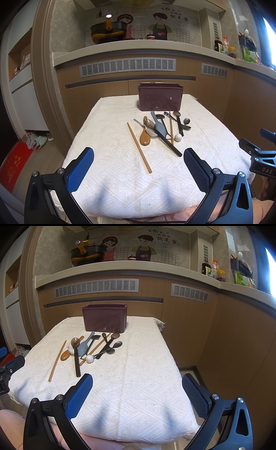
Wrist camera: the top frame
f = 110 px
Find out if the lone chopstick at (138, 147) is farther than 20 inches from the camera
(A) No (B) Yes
A
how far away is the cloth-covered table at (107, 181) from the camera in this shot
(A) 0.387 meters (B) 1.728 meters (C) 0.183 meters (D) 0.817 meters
C
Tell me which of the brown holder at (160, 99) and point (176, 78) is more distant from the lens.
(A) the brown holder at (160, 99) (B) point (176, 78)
B
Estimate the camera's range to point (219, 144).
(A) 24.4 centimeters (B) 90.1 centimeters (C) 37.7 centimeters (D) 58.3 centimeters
A
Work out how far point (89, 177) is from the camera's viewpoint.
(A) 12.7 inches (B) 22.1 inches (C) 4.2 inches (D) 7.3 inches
D
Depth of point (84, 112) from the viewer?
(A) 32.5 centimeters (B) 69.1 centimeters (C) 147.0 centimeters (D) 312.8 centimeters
B
